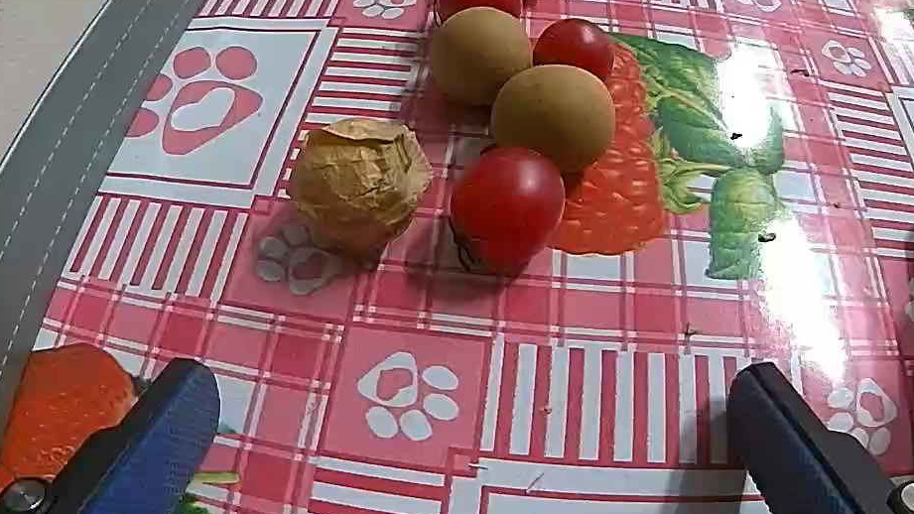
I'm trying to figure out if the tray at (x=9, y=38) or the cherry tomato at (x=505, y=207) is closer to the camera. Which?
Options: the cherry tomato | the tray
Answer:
the cherry tomato
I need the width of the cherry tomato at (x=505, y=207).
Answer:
2.3 cm
